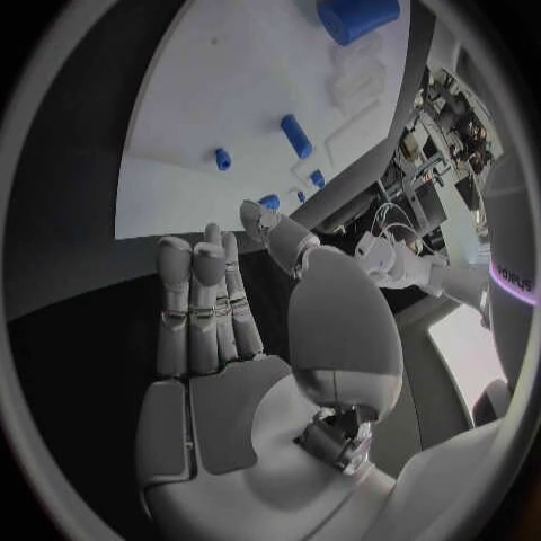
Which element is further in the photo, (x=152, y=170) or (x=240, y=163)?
(x=240, y=163)

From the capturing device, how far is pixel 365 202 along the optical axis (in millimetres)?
1231

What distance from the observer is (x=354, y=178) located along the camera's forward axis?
1.367 ft

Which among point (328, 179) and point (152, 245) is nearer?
point (152, 245)

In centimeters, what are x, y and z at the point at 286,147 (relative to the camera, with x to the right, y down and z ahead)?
(2.6, -12.7, 17.1)

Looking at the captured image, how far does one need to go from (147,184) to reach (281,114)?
5.56 inches

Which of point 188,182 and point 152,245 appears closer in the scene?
point 188,182

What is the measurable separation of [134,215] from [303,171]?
0.864ft

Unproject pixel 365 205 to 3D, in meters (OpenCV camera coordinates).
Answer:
(0.977, -0.507, 1.253)

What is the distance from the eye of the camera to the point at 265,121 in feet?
0.392

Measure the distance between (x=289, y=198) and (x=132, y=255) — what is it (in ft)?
1.041

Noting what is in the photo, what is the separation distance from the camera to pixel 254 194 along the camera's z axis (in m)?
0.236

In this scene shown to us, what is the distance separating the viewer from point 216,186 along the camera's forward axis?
17.2 centimetres

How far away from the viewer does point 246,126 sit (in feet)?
0.380

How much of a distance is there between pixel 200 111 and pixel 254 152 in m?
0.080

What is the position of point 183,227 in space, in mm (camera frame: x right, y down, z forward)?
(-126, -52, 205)

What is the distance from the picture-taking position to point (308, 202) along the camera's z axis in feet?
1.355

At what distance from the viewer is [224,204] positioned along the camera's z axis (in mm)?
216

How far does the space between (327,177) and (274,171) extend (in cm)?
17.9

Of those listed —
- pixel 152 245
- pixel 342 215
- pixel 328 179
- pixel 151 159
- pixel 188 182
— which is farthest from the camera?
pixel 342 215

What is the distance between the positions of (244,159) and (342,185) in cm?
40.0

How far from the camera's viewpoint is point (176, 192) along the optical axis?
14.1 centimetres

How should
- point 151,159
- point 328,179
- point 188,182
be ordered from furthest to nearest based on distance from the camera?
point 328,179, point 188,182, point 151,159
